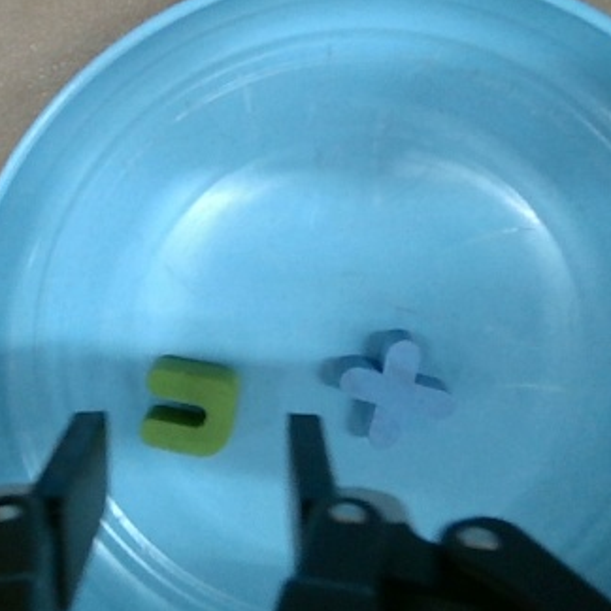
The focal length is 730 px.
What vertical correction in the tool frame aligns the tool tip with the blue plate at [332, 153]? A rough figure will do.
Move the gripper 0.07 m up.

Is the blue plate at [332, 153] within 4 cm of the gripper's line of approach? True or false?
False.

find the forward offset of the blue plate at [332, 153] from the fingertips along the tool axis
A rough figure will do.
Roughly 0.03 m ahead of the tips.

